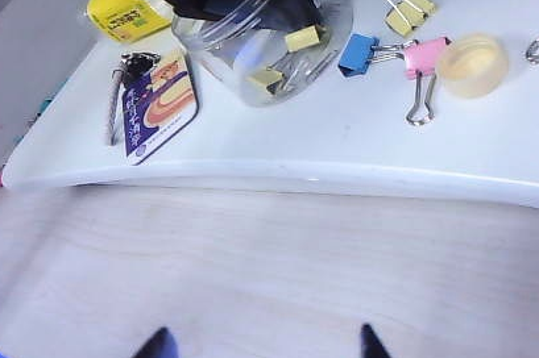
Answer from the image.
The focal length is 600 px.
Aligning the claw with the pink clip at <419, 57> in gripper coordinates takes 5 cm to the right and 6 cm down.
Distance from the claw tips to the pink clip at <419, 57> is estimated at 23 cm.
